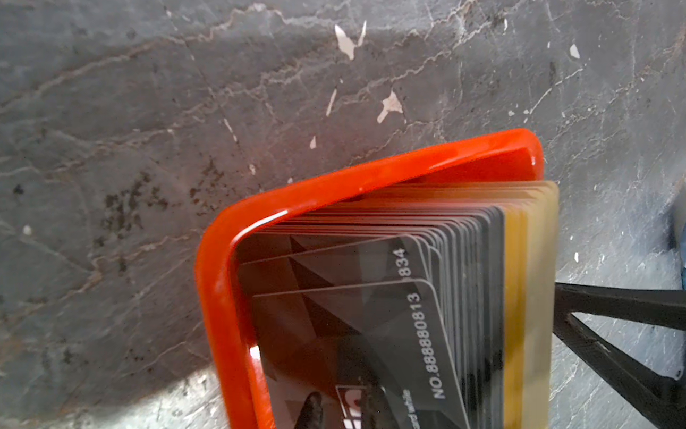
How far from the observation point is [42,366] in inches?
3.38

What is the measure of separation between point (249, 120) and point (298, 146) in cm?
1.6

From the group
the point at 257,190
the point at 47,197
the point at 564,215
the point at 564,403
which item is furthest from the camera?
the point at 564,403

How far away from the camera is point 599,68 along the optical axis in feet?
0.596

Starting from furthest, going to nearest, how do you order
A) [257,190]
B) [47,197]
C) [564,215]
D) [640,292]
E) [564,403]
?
[564,403], [564,215], [640,292], [257,190], [47,197]

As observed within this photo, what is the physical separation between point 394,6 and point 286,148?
0.185 ft

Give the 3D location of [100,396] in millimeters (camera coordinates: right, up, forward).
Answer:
(-63, -44, 93)

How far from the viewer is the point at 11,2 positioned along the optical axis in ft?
0.234

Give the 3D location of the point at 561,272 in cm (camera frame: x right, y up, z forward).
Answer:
(12.4, -3.1, 20.1)

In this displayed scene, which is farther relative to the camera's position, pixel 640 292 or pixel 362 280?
pixel 640 292

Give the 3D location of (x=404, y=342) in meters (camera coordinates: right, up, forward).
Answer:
(0.015, -0.029, 0.088)

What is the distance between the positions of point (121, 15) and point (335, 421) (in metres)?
0.107

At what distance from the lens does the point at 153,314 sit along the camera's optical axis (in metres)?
0.096

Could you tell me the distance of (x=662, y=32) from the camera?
0.686 feet

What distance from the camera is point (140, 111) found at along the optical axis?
8.6 cm

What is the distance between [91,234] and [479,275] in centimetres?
9.5

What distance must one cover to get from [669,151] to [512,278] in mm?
239

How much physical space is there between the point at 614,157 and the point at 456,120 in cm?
13.4

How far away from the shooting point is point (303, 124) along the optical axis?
0.351 ft

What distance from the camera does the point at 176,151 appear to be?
0.091 metres

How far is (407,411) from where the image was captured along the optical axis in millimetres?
93

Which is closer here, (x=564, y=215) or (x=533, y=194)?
(x=533, y=194)
